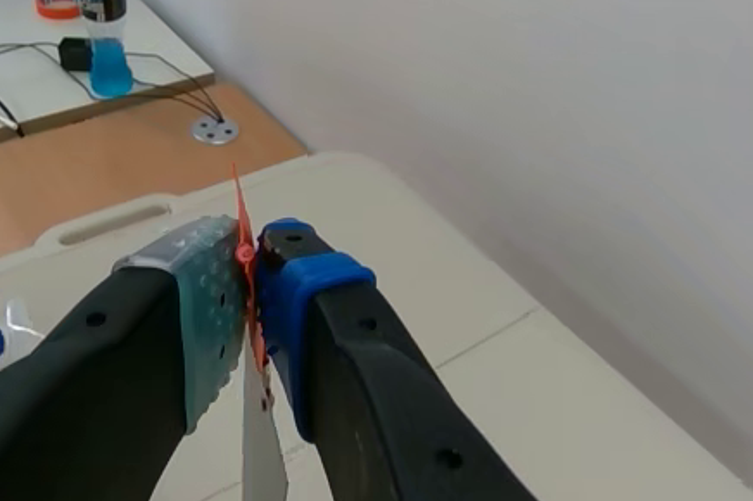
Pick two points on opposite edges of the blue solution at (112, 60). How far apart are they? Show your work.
Actual size ~ 9.3 cm
Opposite edges: (112, 38), (112, 97)
Size in pixels = 97 - 38 = 59 px
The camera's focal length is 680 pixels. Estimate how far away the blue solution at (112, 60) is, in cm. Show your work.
Distance = focal length * actual size / size in pixels = 680 * 9.3 / 59 = 107.2 cm
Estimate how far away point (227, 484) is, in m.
0.44
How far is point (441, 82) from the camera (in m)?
0.78
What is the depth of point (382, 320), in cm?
9.3
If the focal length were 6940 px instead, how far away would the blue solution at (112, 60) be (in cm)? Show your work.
Distance = focal length * actual size / size in pixels = 6940 * 9.3 / 59 = 1093.9 cm
